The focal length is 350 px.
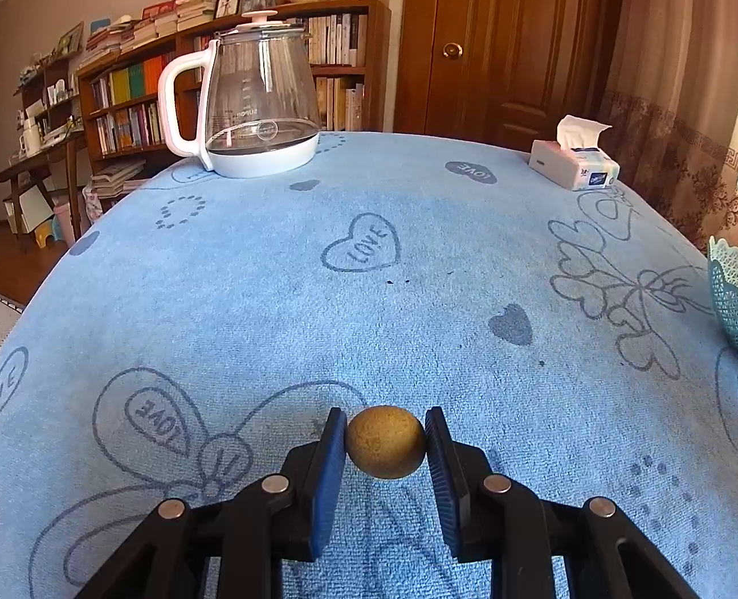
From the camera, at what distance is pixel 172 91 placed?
310mm

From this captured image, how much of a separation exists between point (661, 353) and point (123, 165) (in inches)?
86.69

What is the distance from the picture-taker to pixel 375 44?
99.6 centimetres

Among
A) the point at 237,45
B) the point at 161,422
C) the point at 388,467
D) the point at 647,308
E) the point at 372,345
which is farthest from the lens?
the point at 237,45

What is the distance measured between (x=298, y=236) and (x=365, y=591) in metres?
0.244

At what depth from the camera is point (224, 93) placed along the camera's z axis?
33.1cm

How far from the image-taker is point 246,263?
24.6 cm

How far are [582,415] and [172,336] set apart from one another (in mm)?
241

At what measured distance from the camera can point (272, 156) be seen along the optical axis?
0.371 m

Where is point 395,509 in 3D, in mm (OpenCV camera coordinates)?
(10, 84, 122)

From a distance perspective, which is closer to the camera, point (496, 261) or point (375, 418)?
point (375, 418)

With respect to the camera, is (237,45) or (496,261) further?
(237,45)

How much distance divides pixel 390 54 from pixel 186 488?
1468mm

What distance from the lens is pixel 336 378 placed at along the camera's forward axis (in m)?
0.175

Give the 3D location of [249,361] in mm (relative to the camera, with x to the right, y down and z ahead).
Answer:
(-65, 32, 180)

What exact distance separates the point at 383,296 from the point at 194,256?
5.95 inches

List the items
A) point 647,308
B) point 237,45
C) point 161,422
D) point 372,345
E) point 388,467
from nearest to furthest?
point 388,467
point 161,422
point 372,345
point 647,308
point 237,45

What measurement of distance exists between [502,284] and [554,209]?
0.592ft

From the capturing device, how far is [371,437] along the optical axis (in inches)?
4.22

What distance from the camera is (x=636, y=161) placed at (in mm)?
779

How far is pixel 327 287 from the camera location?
0.753 feet

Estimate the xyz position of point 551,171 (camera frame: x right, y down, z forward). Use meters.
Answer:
(0.261, -0.192, 0.437)

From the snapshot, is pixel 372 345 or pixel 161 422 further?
pixel 372 345
